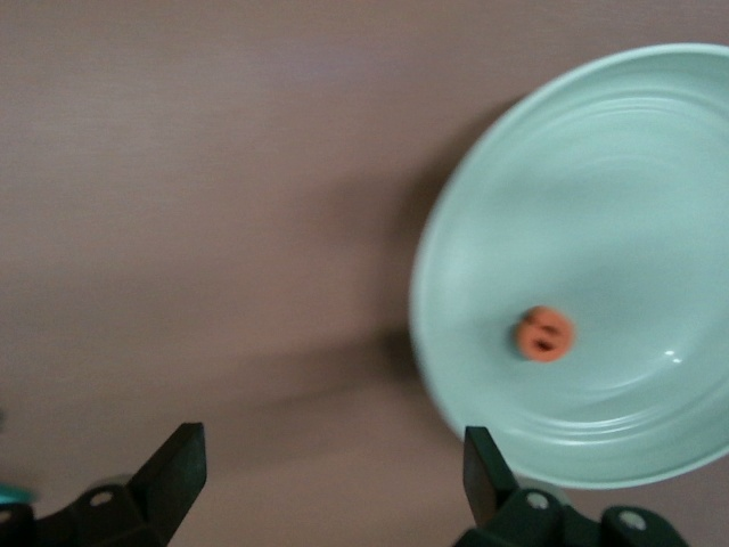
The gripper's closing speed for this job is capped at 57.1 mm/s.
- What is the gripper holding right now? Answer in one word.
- Nothing
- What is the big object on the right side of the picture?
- It is a pale green plate or shallow dish.
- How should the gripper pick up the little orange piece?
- Close the jaws gently around its sides and lift it straight up.
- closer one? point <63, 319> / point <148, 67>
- point <148, 67>
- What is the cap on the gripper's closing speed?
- 57.1 mm/s
